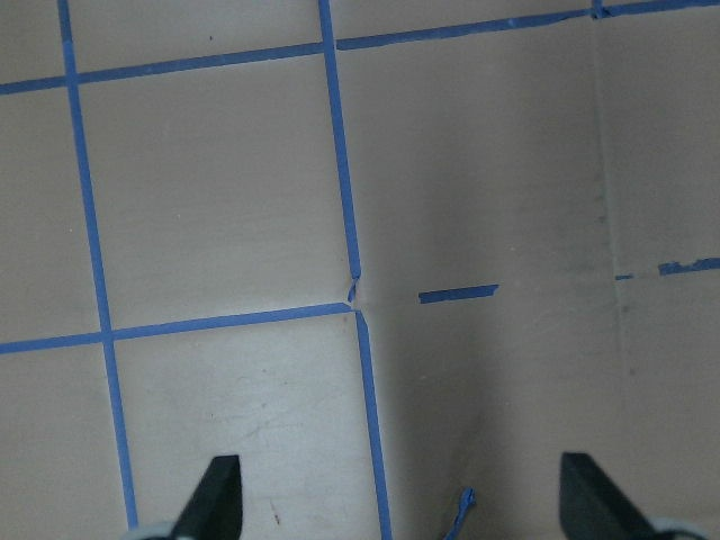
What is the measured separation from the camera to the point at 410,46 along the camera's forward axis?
0.479 m

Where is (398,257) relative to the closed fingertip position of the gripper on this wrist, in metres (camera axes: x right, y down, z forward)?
(0.020, -0.070, 0.327)

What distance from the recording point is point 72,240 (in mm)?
491

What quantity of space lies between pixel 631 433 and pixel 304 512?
0.320m

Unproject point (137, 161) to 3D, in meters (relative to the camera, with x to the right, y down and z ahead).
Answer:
(-0.213, -0.101, 0.487)

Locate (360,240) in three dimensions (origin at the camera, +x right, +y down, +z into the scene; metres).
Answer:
(-0.004, -0.027, 0.487)

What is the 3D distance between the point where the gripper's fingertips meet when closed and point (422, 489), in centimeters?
37.1

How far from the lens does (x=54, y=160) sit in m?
0.488

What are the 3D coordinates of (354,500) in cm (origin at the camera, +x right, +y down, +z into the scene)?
(-0.9, 22.1, 49.7)

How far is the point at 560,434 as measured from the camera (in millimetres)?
492

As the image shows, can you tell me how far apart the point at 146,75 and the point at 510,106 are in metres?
0.338

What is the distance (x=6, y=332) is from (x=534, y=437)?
1.683ft

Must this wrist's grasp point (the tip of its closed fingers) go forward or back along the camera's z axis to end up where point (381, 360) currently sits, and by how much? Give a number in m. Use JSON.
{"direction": "forward", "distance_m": 0.331}

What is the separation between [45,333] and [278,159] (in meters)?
0.278

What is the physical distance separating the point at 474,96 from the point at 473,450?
332mm

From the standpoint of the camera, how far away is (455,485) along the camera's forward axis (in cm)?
49.5

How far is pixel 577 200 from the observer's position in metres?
0.483

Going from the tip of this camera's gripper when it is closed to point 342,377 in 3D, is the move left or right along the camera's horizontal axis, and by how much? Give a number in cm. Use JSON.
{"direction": "left", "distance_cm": 3.3}

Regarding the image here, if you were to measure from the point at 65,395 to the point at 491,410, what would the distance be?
0.406m

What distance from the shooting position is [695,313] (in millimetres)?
485

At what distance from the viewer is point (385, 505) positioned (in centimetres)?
49.7

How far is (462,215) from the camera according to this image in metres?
0.485
